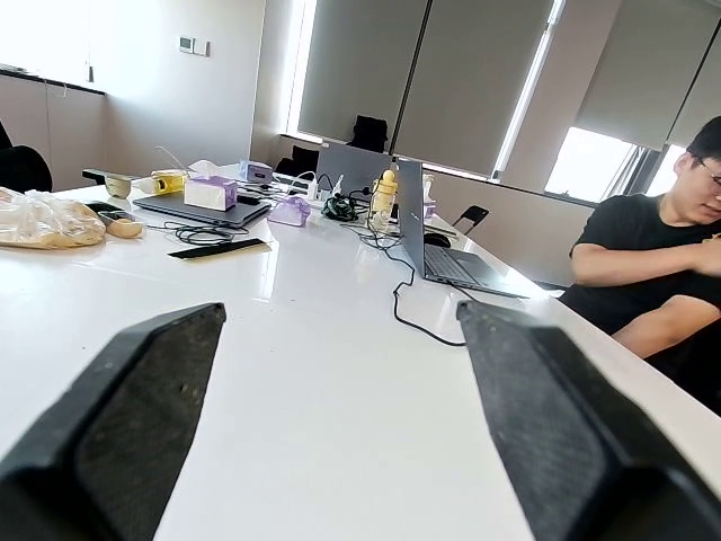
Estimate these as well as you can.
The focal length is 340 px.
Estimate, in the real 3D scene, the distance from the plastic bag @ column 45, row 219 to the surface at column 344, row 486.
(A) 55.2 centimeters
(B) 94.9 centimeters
(A) 55.2 centimeters
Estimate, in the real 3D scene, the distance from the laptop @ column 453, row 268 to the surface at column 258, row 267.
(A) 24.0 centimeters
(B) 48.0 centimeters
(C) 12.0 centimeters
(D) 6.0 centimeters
(B) 48.0 centimeters
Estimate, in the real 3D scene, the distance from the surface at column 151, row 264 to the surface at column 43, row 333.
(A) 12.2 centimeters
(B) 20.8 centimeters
(B) 20.8 centimeters
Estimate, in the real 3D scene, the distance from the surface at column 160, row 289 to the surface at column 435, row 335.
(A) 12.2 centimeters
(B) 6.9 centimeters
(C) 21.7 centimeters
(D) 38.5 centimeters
(D) 38.5 centimeters
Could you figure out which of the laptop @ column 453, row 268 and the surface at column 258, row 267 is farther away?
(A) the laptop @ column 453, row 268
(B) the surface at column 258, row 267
(A) the laptop @ column 453, row 268
